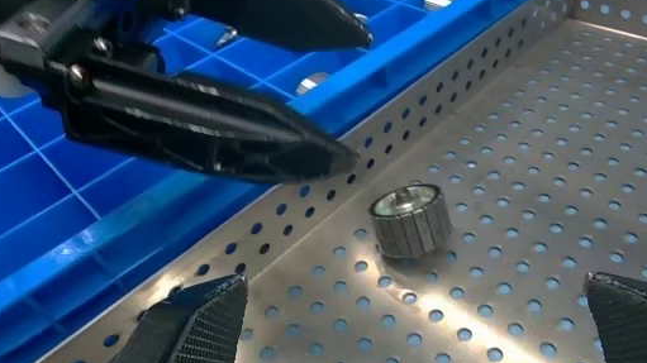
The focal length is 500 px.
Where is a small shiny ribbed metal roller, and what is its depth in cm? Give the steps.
Pixel: (409, 218)
Endpoints: (376, 232), (447, 211)
Size in the image = √((447 − 376)² + (232 − 211)²) = 74 px
Physical size ≈ 3.5 cm
Depth = focal length × physical size / size in the image = 500 × 3.5 / 74 = 23.6 cm
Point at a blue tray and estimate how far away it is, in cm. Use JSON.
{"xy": [69, 221], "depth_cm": 25.6}
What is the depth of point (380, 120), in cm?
27.4
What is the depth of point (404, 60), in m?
0.29
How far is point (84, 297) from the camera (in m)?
0.21
